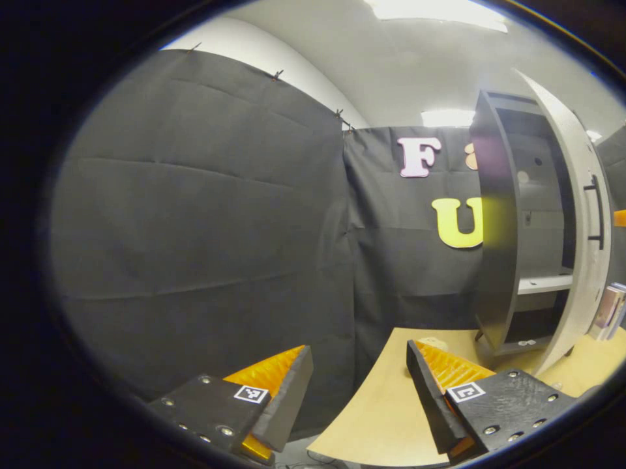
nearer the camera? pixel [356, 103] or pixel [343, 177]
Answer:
Pixel [343, 177]
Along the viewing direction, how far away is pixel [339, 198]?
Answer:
134 centimeters
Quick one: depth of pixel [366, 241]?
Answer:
129 centimeters
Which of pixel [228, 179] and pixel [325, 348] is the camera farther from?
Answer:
Pixel [325, 348]
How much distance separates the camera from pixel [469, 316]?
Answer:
91 centimeters
